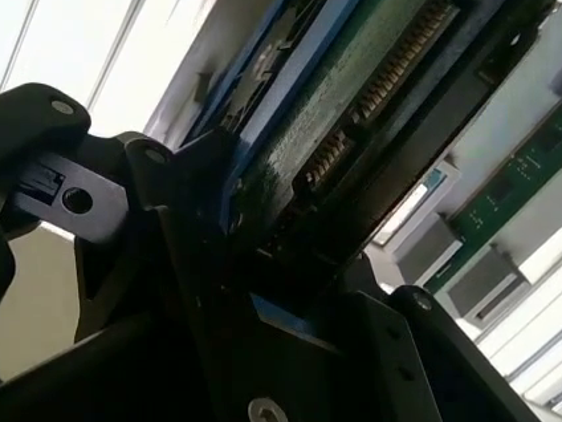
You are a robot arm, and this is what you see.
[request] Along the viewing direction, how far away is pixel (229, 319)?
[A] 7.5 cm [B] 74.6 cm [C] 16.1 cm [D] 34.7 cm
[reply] A
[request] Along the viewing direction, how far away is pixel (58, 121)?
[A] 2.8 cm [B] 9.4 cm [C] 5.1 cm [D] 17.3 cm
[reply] B
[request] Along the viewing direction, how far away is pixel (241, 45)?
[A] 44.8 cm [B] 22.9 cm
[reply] B
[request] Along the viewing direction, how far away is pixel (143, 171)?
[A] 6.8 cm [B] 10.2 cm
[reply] B
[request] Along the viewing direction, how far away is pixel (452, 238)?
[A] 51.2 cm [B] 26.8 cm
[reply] B
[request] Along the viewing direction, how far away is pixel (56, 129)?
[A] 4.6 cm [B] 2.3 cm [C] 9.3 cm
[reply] C
